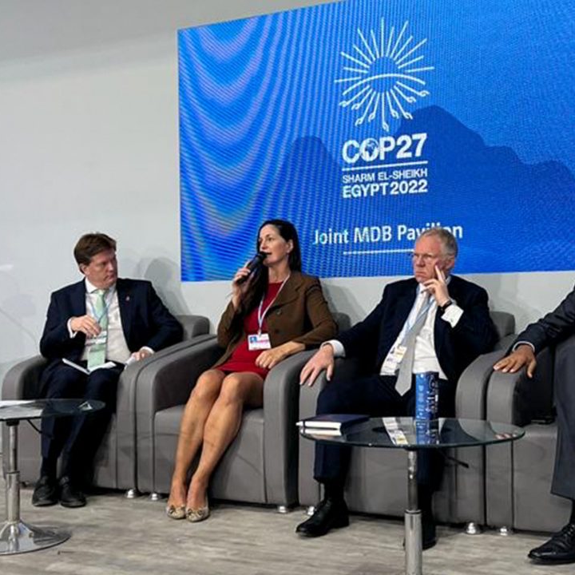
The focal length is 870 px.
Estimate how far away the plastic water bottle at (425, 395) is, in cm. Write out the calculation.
Edge pixels: (426, 371), (427, 419)
Physical size ≈ 16.1 cm
Size in the image = √((427 - 426)² + (419 - 371)²) = 48 px
Depth = focal length × physical size / size in the image = 870 × 16.1 / 48 = 291.8 cm
